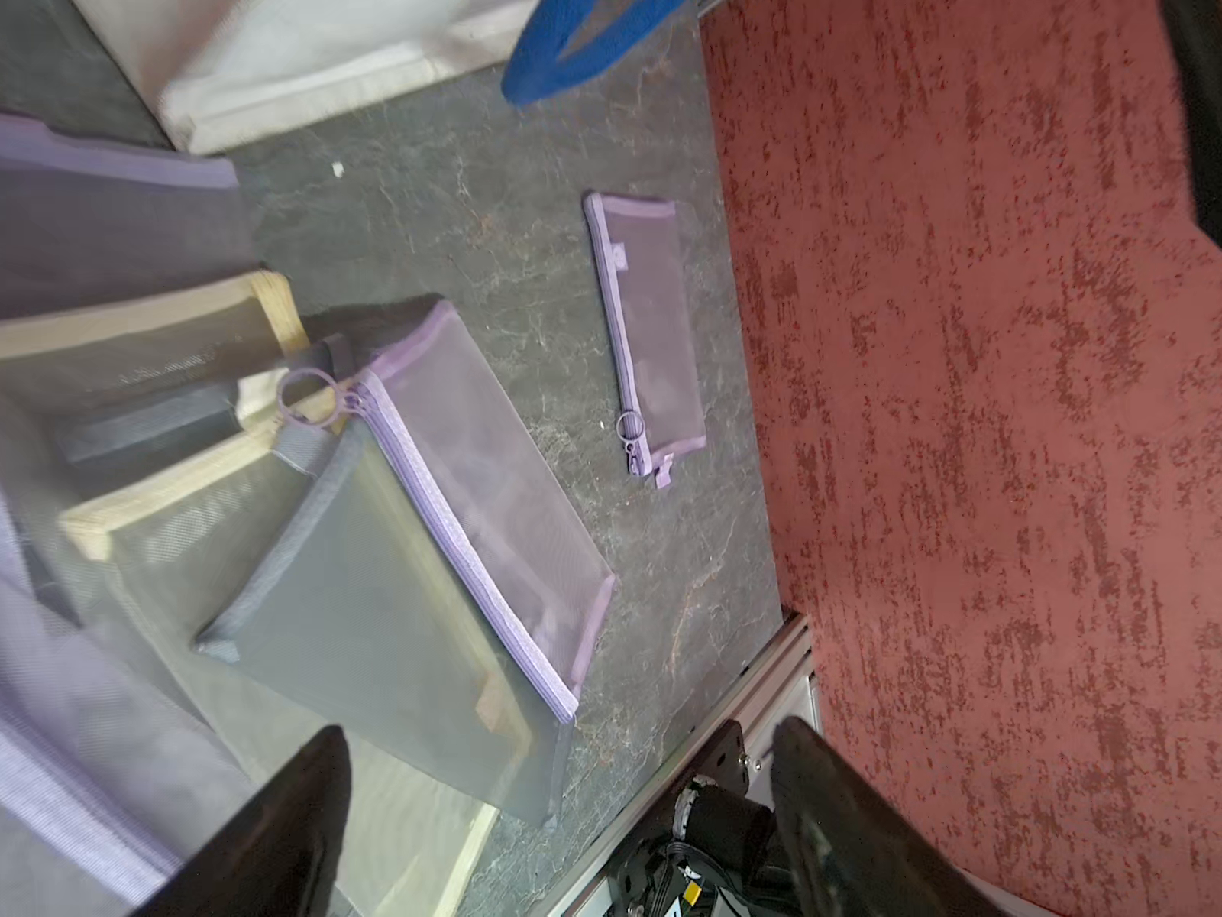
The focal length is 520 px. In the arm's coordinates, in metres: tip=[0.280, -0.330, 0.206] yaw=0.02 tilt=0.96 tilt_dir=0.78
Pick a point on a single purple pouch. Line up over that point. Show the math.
Single purple pouch: at (654, 334)
Spot straight below the gripper: (258, 624)
Gap right in the image ≈ 0.295 m
Gap up in the image ≈ 0.194 m
Image right, in the arm's axes = (cos(yaw), sin(yaw)) = (cos(0.02), sin(0.02)) = (1.000, 0.020)
Image up, in the arm's axes = (-sin(yaw), cos(yaw)) = (-0.020, 1.000)
Move = gap right * image right + gap up * image up = 0.295 * (1.000, 0.020) + 0.194 * (-0.020, 1.000) = (0.291, 0.200) m
Target = tip + move = (0.280, -0.330) + (0.291, 0.200) = (0.571, -0.130) m
Length of the move = sqrt(0.291^2 + 0.200^2) = 0.353 m
Lined up before the move (within 0.02 m)? 0.353 >= 0.02, so no
